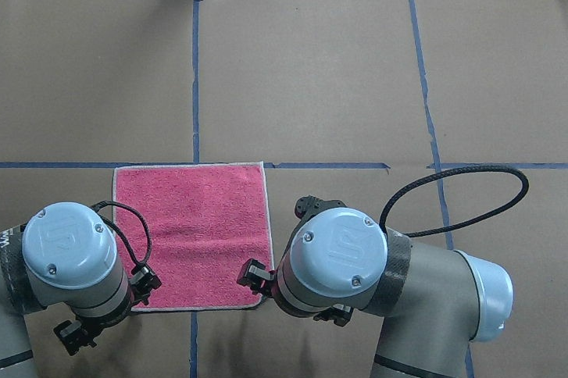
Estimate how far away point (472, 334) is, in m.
0.48
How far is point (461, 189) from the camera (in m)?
0.89
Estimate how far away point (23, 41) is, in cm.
97.9
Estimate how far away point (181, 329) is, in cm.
80.0
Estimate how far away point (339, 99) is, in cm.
94.4
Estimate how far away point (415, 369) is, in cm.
46.8
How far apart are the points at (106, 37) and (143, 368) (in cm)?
58.8
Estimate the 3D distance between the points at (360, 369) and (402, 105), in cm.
45.9
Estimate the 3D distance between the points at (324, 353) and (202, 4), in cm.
66.5
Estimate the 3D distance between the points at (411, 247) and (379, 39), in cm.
63.2
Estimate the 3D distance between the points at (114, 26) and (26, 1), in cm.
18.0
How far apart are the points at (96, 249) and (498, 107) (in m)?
0.79
